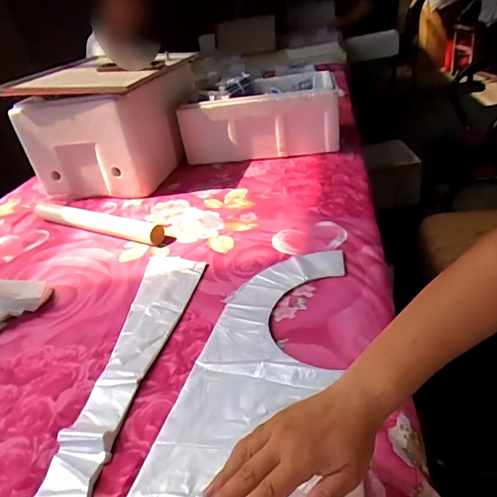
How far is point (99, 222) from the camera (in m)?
0.845
